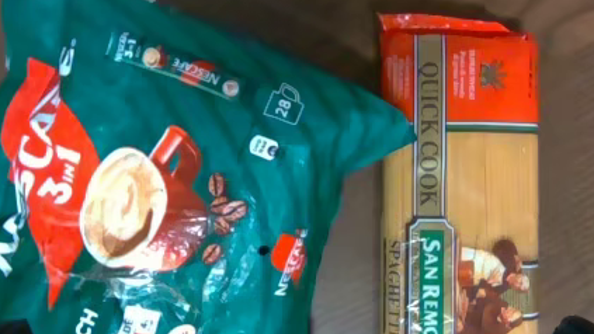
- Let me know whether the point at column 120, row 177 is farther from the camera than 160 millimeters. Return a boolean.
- True
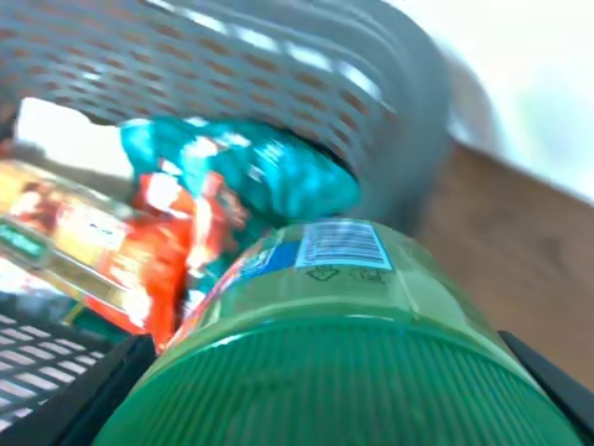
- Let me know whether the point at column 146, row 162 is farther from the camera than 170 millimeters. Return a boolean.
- True
